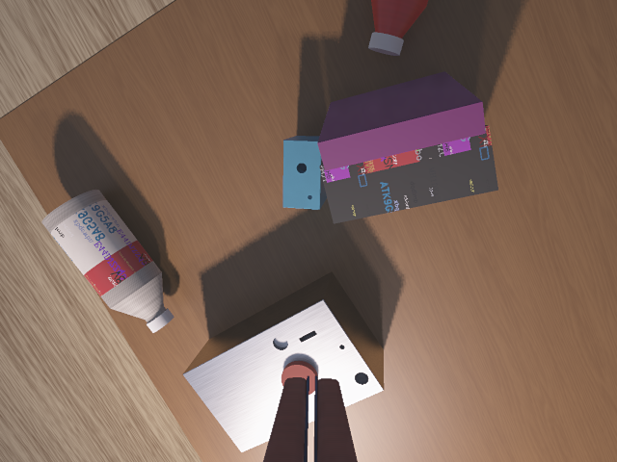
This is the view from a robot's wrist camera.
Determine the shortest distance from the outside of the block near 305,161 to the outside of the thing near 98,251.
About 7.2 inches
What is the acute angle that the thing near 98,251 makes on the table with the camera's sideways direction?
About 55°
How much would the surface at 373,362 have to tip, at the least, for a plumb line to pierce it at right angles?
About 90°
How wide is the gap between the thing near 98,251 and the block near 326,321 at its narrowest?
About 2.1 inches
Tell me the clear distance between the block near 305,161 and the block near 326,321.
About 3.5 inches
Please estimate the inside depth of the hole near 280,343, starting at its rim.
About 0.2 inches
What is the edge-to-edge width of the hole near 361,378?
About 0.6 inches
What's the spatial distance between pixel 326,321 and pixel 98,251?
About 10.2 inches
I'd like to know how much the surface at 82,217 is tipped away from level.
About 43°
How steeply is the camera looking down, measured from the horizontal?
About 71°
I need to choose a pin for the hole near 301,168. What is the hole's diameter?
About 0.4 inches
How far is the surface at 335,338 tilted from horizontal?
About 0°
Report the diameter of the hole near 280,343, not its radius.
About 0.6 inches
